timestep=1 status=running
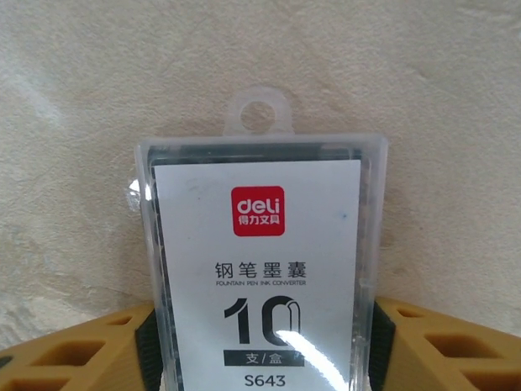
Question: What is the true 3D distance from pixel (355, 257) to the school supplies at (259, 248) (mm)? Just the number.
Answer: 22

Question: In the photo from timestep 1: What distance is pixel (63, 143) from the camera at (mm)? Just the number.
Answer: 84

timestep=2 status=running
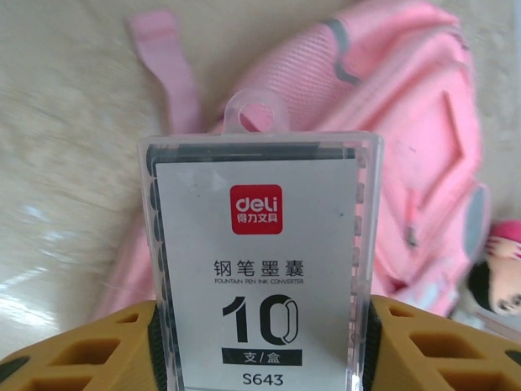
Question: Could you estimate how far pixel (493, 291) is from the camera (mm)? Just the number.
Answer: 574

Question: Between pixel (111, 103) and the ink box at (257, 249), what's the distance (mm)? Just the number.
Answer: 148

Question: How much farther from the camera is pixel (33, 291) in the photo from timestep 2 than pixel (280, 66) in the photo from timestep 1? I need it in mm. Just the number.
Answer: 105

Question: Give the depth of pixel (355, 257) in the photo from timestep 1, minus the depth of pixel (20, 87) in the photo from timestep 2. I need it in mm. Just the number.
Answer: -81

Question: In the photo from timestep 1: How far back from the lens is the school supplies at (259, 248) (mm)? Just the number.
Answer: 76

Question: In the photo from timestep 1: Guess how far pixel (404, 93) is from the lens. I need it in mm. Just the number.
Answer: 76

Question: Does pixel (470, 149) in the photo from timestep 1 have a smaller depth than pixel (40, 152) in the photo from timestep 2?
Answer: Yep

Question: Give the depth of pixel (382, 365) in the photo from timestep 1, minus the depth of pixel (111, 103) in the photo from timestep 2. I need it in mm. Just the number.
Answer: -102

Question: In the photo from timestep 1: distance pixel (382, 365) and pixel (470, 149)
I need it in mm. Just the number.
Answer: 56

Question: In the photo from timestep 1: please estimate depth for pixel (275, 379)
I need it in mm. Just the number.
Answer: 83

